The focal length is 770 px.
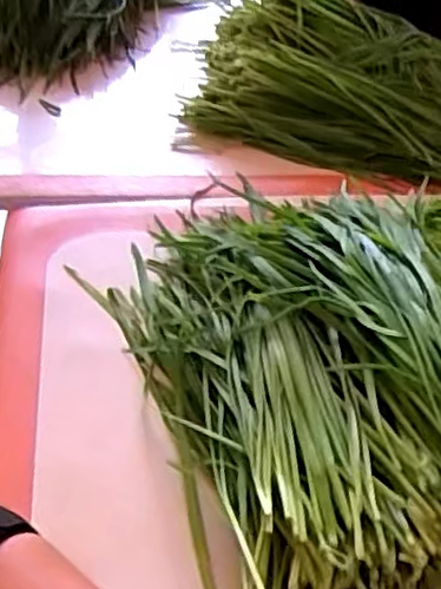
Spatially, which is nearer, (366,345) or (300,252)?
(366,345)

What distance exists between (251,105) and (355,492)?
0.439 metres

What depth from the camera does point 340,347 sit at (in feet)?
1.437

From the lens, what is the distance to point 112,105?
914mm

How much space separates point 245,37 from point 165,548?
517 millimetres

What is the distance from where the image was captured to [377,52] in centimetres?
74.1

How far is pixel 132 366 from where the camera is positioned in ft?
1.634

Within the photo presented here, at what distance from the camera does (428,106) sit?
0.724m

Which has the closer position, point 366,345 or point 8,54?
point 366,345

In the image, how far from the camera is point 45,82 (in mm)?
755

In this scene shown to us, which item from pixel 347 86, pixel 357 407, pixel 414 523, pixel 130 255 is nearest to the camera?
pixel 414 523

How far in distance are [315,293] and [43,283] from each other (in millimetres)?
204

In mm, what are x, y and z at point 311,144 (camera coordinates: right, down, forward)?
(84, -137, 702)

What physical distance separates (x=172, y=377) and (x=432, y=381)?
172 mm

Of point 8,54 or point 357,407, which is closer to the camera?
point 357,407

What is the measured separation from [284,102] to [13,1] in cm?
31.4

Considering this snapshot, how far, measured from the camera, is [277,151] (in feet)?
2.318

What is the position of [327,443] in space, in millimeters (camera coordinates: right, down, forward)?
(51, 71, 383)

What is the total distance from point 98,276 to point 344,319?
0.668ft

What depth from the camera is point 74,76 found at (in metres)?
0.772

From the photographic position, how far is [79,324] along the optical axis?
1.699ft

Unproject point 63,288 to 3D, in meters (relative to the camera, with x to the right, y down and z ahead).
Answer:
(-0.112, -0.004, 0.545)

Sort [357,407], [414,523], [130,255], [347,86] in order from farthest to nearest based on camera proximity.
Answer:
[347,86]
[130,255]
[357,407]
[414,523]
